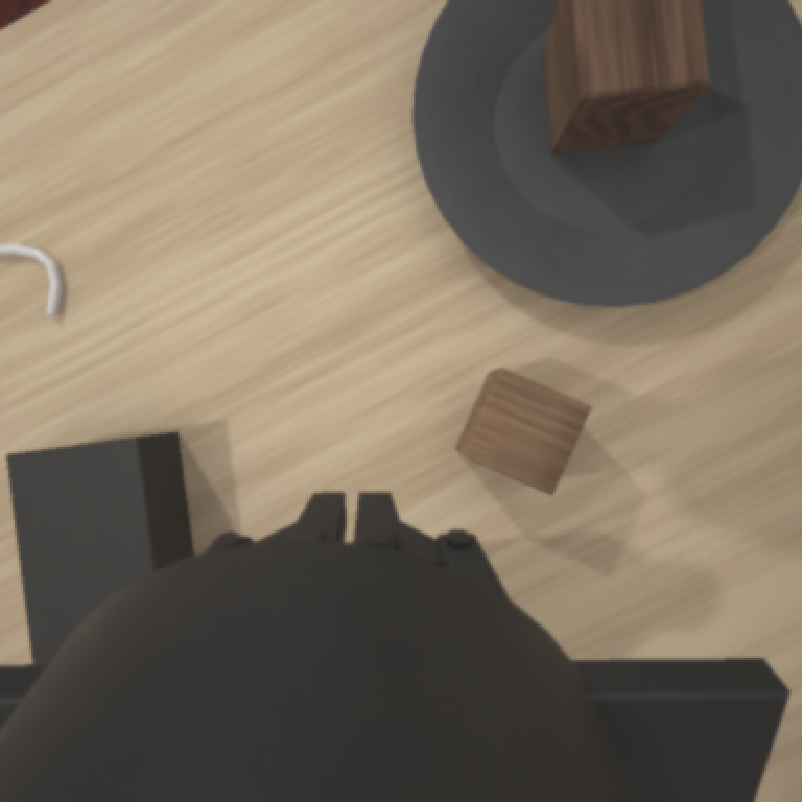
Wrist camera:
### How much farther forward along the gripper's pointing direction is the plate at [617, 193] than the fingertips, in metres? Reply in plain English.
The plate at [617, 193]: 0.173m.

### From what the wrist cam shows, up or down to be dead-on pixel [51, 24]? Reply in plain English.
Go up.

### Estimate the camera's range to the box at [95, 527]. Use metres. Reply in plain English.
Close to 0.234m.

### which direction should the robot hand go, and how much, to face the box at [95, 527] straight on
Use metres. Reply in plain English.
0.119m to the left and 0.067m down to line up with the box at [95, 527].

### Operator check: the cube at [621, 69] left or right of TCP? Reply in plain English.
Right!

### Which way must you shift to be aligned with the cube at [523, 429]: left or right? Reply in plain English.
The cube at [523, 429]? right.

